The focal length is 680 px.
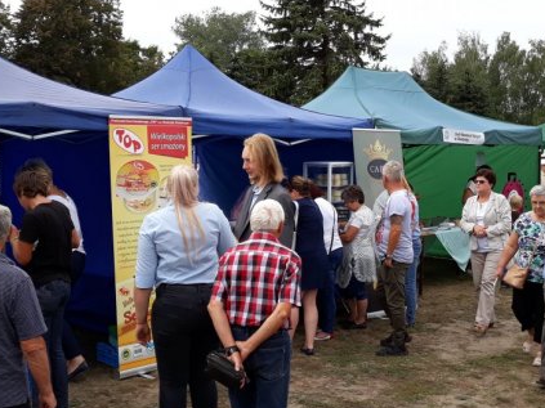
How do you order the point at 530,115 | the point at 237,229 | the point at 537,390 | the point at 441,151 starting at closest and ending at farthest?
the point at 237,229
the point at 537,390
the point at 441,151
the point at 530,115

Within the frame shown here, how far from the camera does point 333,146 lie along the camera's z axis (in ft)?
29.0

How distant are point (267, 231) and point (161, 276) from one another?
64cm

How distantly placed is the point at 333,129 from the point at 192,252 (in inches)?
172

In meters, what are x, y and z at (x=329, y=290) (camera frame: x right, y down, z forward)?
(0.52, 0.79, 6.24)

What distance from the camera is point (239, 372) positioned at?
2.69m

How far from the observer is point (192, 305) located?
3067 millimetres

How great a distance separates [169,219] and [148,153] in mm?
2187

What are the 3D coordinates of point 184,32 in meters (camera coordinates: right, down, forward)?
(-8.06, -15.77, 62.85)

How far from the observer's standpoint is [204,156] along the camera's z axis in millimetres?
8533

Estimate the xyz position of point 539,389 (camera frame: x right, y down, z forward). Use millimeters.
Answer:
(1921, 1337, 4885)

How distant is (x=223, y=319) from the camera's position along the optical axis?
276 centimetres

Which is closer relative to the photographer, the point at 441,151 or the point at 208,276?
the point at 208,276

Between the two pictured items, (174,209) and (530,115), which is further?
(530,115)

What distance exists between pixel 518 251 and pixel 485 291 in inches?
51.9

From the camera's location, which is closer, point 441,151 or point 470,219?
point 470,219

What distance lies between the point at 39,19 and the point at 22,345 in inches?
1202

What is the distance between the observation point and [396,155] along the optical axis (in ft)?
25.4

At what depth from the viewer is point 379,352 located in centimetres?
582

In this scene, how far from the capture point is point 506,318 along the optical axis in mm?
7178

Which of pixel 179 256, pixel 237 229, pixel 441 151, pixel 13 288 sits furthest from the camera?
pixel 441 151

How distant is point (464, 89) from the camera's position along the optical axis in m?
31.4

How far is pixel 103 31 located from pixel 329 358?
29.2 metres
